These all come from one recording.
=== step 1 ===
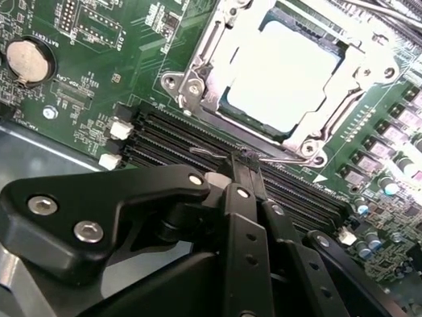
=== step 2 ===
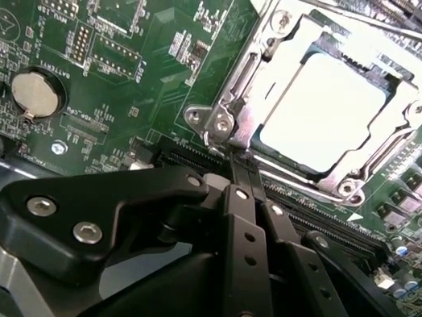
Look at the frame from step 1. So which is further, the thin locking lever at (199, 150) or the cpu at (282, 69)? I think the thin locking lever.
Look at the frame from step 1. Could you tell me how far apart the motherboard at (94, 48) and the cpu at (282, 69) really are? The distance is about 93 millimeters.
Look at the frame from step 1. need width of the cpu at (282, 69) Best guess: 43 millimeters.
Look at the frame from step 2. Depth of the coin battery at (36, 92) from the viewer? 137 millimeters or so.
